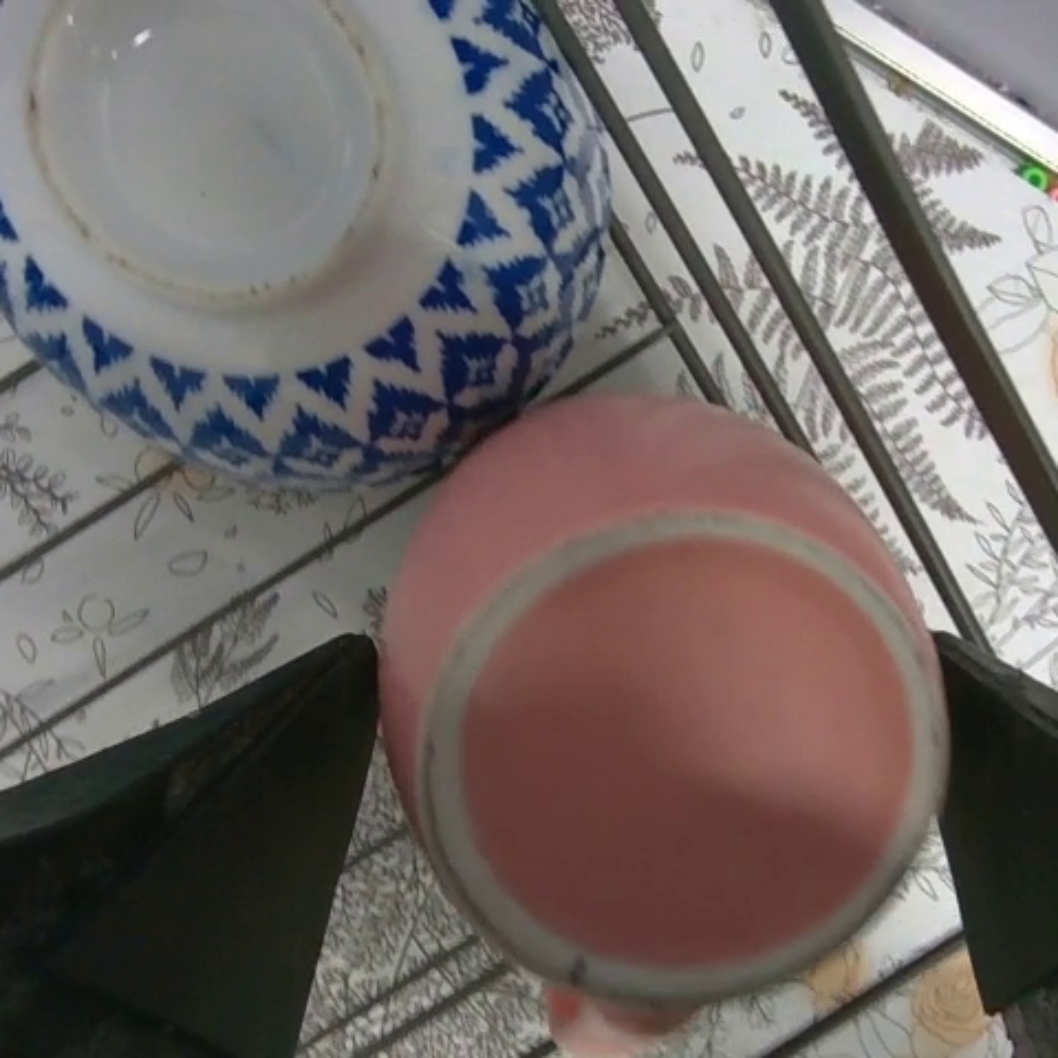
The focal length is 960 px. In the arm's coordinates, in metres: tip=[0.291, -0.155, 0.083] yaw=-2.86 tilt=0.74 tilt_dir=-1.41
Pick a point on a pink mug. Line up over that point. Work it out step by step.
Pink mug: at (662, 693)
Spot straight below the gripper: (643, 656)
Gap right in the image ≈ -0.003 m
Gap up in the image ≈ 0.009 m (measured in the arm's xy plane; from this camera angle, the point appears below the landing spot)
Image right, in the arm's axes = (cos(yaw), sin(yaw)) = (cos(-2.86), sin(-2.86)) = (-0.961, -0.278)
Image up, in the arm's axes = (-sin(yaw), cos(yaw)) = (0.278, -0.961)
Move = gap right * image right + gap up * image up = -0.003 * (-0.961, -0.278) + 0.009 * (0.278, -0.961) = (0.005, -0.008) m
New position = tip + move = (0.291, -0.155) + (0.005, -0.008) = (0.296, -0.163) m
Length of the move = sqrt(0.005^2 + (-0.008)^2) = 0.009 m
Lined up already (within 0.02 m)? 0.009 < 0.02, so yes
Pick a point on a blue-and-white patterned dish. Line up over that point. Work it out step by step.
Blue-and-white patterned dish: at (278, 192)
Spot straight below the gripper: (643, 656)
Gap right in the image ≈ -0.051 m
Gap up in the image ≈ 0.069 m
Image right, in the arm's axes = (cos(yaw), sin(yaw)) = (cos(-2.86), sin(-2.86)) = (-0.961, -0.278)
Image up, in the arm's axes = (-sin(yaw), cos(yaw)) = (0.278, -0.961)
Move = gap right * image right + gap up * image up = -0.051 * (-0.961, -0.278) + 0.069 * (0.278, -0.961) = (0.068, -0.052) m
New position = tip + move = (0.291, -0.155) + (0.068, -0.052) = (0.359, -0.207) m
Length of the move = sqrt(0.068^2 + (-0.052)^2) = 0.086 m
Lined up already (within 0.02 m)? 0.086 >= 0.02, so no
